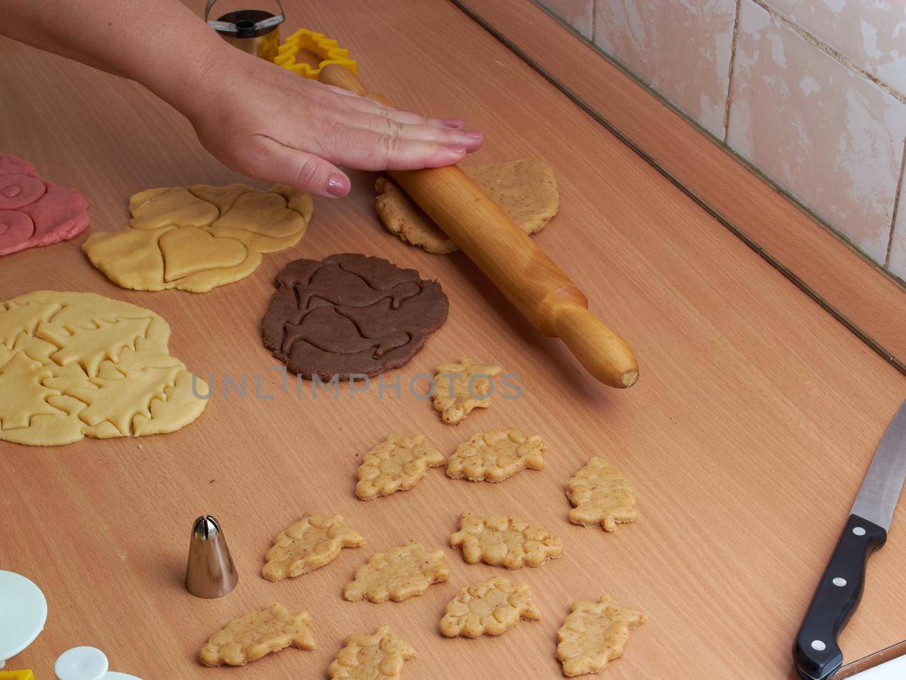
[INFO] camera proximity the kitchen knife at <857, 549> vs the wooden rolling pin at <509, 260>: kitchen knife
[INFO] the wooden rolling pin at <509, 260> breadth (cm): 4.0
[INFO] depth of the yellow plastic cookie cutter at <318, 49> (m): 1.534
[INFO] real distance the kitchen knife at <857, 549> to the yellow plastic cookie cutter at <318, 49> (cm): 70.3
